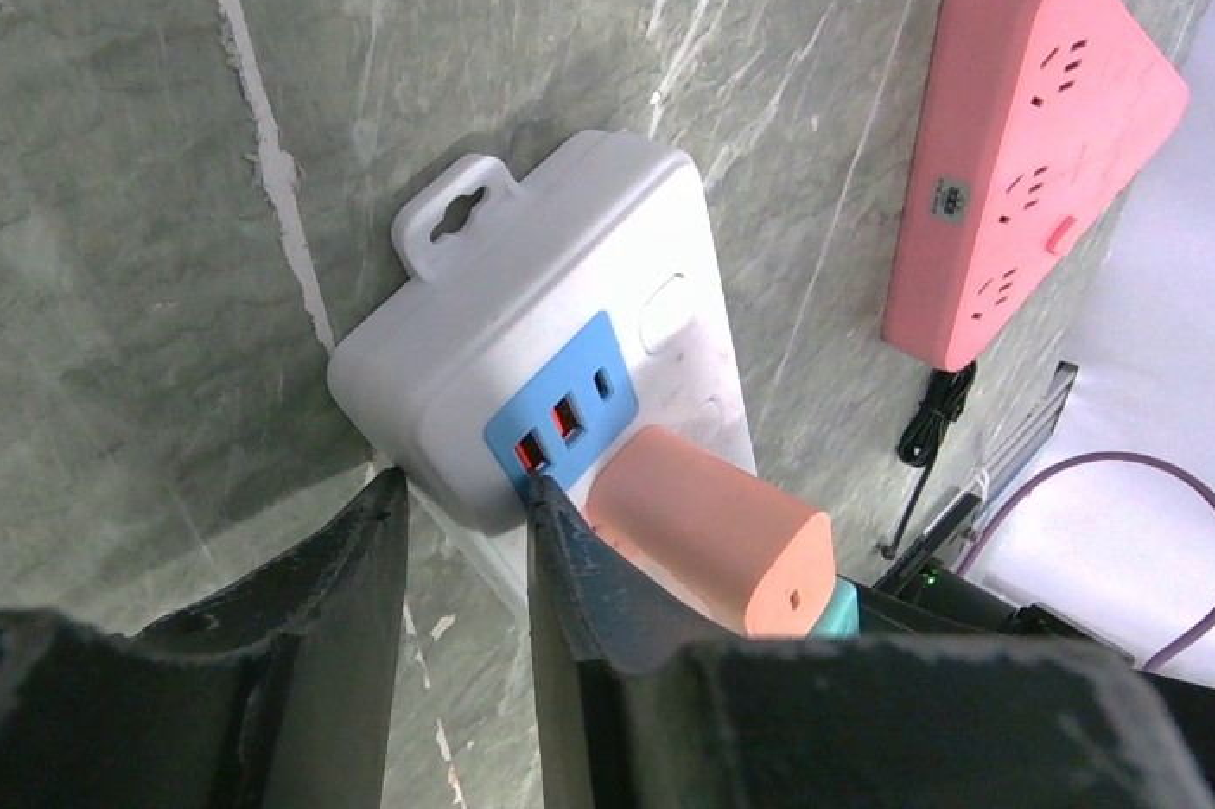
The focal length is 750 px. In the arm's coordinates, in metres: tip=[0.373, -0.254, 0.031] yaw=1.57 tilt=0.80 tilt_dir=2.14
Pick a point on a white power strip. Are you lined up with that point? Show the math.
White power strip: at (545, 343)
Where the gripper would land if lowered straight down: (468, 486)
Error right in the image ≈ 0.011 m
Error up in the image ≈ 0.032 m
Image right, in the arm's axes = (cos(yaw), sin(yaw)) = (cos(1.57), sin(1.57)) = (0.001, 1.000)
Image up, in the arm's axes = (-sin(yaw), cos(yaw)) = (-1.000, 0.001)
Move = error right * image right + error up * image up = 0.011 * (0.001, 1.000) + 0.032 * (-1.000, 0.001) = (-0.032, 0.011) m
New position = tip + move = (0.373, -0.254) + (-0.032, 0.011) = (0.341, -0.243) m
Length of the move = sqrt((-0.032)^2 + 0.011^2) = 0.034 m
Lined up (within 0.02 m)? 0.034 >= 0.02, so no
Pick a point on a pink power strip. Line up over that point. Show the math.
Pink power strip: at (1058, 92)
Where the gripper would land if lowered straight down: (468, 486)
Error right in the image ≈ 0.232 m
Error up in the image ≈ 0.061 m
Image right, in the arm's axes = (cos(yaw), sin(yaw)) = (cos(1.57), sin(1.57)) = (0.001, 1.000)
Image up, in the arm's axes = (-sin(yaw), cos(yaw)) = (-1.000, 0.001)
Move = error right * image right + error up * image up = 0.232 * (0.001, 1.000) + 0.061 * (-1.000, 0.001) = (-0.061, 0.232) m
New position = tip + move = (0.373, -0.254) + (-0.061, 0.232) = (0.312, -0.022) m
Length of the move = sqrt((-0.061)^2 + 0.232^2) = 0.240 m
Lined up to begin with (within 0.02 m)? 0.240 >= 0.02, so no
